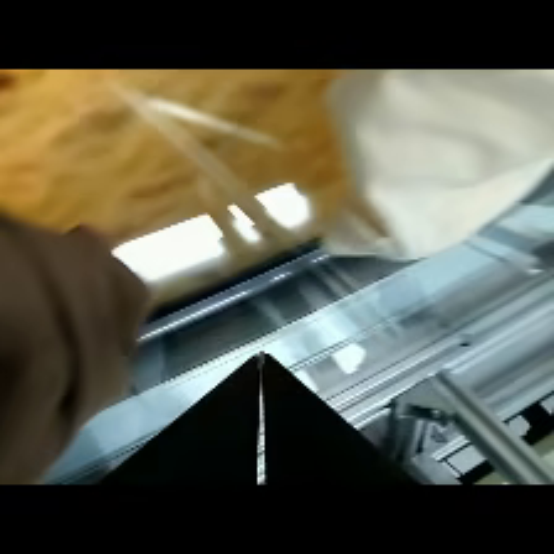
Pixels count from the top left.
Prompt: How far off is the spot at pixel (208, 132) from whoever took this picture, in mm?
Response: 255 millimeters

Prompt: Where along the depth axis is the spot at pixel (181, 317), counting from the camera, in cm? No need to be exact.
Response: 31 centimeters

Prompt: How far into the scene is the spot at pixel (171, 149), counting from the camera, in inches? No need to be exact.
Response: 10 inches

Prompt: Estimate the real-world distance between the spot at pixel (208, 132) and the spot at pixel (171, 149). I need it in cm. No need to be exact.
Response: 2 centimeters

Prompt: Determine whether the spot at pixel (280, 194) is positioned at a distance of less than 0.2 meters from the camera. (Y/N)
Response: N

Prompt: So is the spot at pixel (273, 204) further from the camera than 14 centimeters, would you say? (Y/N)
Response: Y

